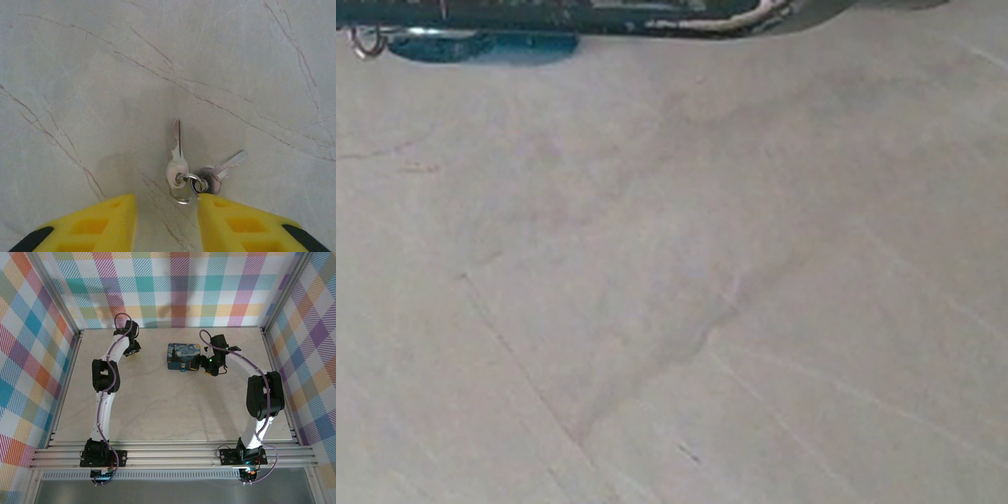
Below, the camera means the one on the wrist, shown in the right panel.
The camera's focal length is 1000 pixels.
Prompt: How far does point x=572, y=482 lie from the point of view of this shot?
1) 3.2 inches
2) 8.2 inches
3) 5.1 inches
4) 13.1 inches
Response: 2

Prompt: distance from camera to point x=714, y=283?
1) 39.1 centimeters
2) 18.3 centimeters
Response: 2

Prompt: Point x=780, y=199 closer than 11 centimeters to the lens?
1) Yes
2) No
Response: 2

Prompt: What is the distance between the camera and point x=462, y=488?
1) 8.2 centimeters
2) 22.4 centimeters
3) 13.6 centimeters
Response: 2

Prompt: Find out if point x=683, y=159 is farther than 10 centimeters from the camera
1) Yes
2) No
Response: 1

